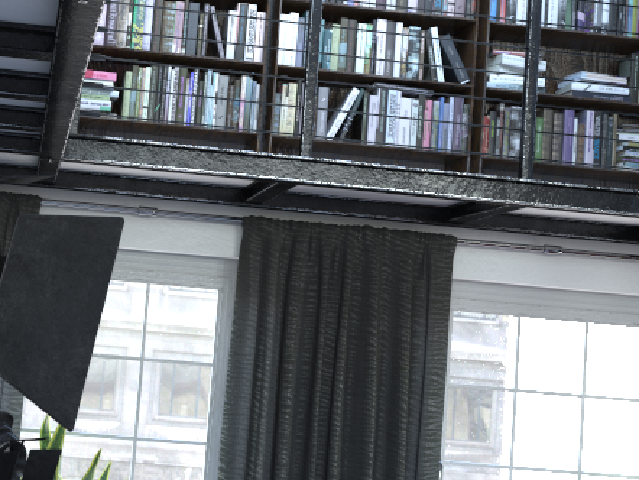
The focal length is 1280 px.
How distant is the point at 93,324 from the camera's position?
1.20m

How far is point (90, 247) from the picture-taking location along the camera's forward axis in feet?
3.96

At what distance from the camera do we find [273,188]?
195 inches

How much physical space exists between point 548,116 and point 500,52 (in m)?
0.34

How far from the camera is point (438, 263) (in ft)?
18.5

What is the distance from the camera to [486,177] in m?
4.80

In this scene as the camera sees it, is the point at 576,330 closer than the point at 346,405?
No

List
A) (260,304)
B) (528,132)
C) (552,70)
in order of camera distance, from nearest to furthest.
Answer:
(528,132), (260,304), (552,70)

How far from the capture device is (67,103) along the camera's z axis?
11.1ft

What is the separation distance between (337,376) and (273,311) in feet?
1.25

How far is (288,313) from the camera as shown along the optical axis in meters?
5.44

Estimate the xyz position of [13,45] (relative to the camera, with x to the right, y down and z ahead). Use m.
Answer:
(-0.70, -0.45, 2.87)

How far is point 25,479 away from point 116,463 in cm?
93

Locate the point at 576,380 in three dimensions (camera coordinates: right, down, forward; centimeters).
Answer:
(115, 64, 600)

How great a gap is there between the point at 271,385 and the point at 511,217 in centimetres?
131

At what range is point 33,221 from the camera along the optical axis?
45.9 inches

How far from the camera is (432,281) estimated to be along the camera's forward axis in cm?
561

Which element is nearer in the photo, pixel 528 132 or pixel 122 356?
pixel 528 132

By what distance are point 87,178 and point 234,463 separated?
1.35m

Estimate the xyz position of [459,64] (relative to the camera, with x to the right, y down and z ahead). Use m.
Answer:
(0.58, -0.75, 5.54)

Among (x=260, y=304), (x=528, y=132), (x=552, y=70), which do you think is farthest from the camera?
(x=552, y=70)

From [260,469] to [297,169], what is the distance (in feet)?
4.60
